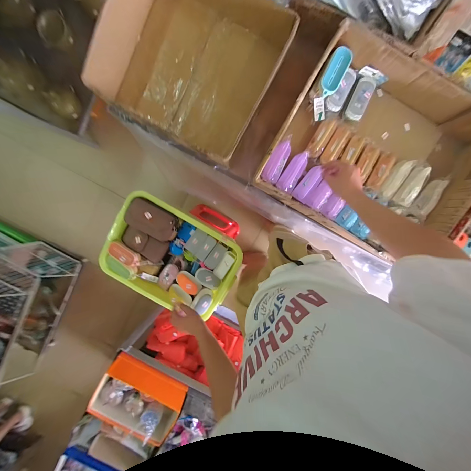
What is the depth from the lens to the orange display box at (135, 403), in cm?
82.7
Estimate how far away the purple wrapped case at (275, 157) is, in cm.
66.0
